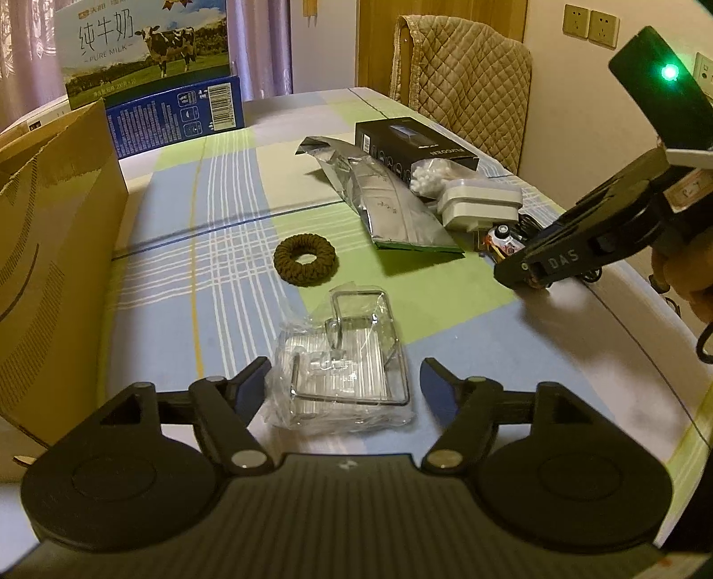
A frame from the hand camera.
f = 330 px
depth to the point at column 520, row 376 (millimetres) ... 184
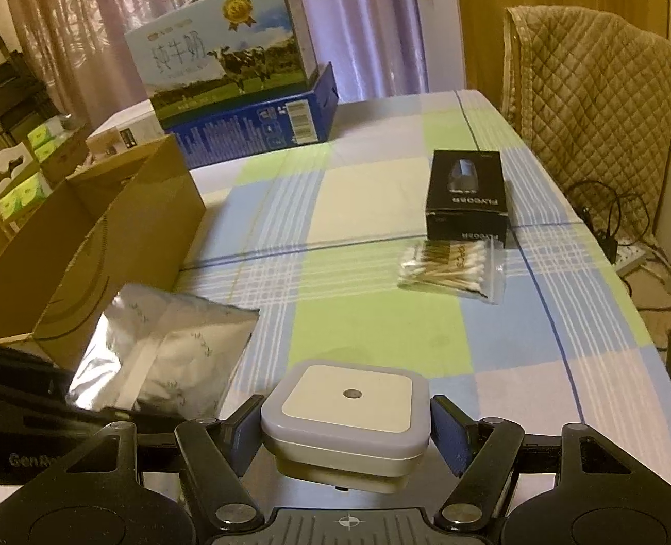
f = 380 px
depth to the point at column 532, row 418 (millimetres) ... 230
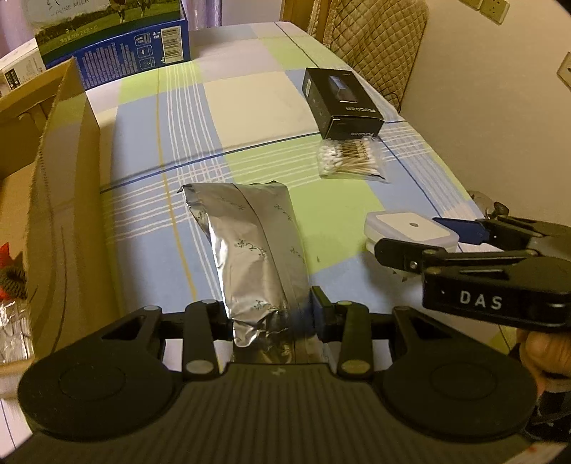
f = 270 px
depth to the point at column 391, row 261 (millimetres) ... 169
